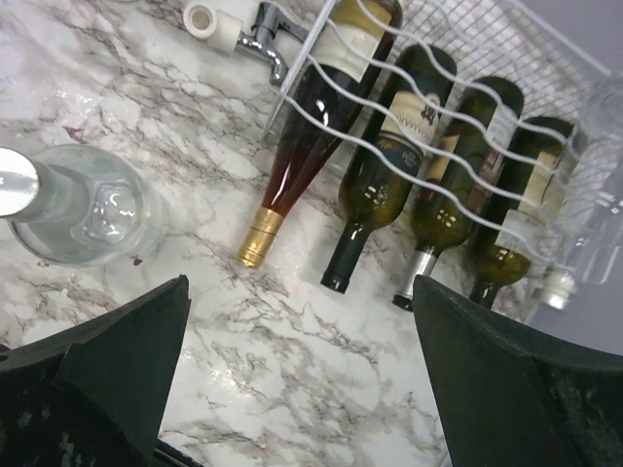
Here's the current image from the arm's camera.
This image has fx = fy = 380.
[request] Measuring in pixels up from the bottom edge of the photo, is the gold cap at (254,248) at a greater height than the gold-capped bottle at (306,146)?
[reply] No
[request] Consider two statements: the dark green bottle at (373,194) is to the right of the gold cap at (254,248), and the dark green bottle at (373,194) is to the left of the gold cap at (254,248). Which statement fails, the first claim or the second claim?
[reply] The second claim
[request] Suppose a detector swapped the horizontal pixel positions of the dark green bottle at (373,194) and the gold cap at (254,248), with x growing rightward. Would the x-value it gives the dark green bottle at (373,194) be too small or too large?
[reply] Too small
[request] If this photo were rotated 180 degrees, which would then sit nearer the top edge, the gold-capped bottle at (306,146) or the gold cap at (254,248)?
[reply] The gold cap
